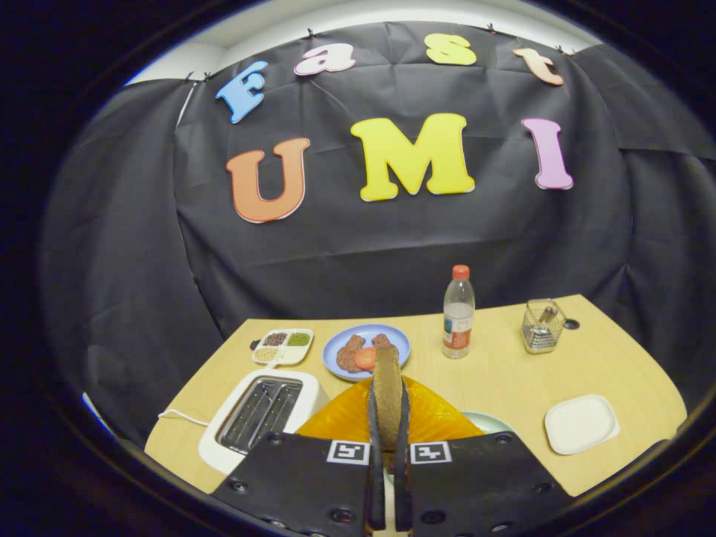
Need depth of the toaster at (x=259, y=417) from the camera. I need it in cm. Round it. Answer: Roughly 23 centimetres from the viewpoint.
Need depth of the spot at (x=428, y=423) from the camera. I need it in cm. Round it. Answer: Roughly 8 centimetres from the viewpoint.
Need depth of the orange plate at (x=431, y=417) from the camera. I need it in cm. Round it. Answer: Roughly 8 centimetres from the viewpoint.
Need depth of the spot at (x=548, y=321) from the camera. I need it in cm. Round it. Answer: Roughly 35 centimetres from the viewpoint.
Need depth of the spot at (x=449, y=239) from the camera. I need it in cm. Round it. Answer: Roughly 71 centimetres from the viewpoint.
